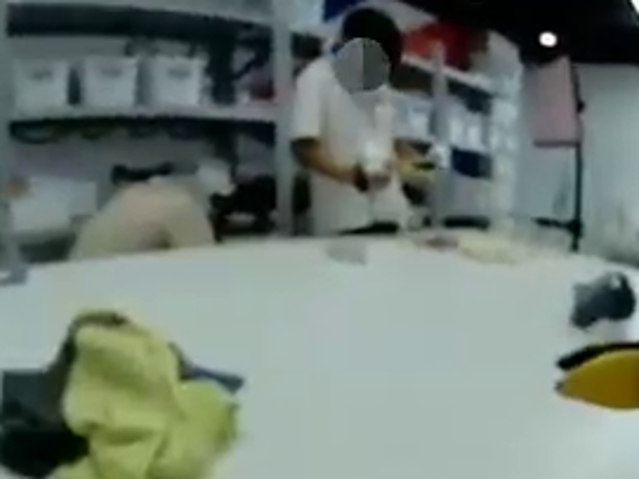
**Question:** How far is the spot at <90, 38> from where the picture was taken? Give it in feet.
**Answer:** 8.5 feet

**Question:** What is the true 3D distance from the spot at <295, 189> to the spot at <482, 171>? Give it in feet.
**Answer:** 7.3 feet

**Question:** What is the Euclidean distance between the spot at <543, 407> and the spot at <90, 38>? Give it in feet.
**Answer:** 9.7 feet

**Question:** From the camera, how far is the spot at <482, 171>? Give it in feet.
**Answer:** 14.8 feet

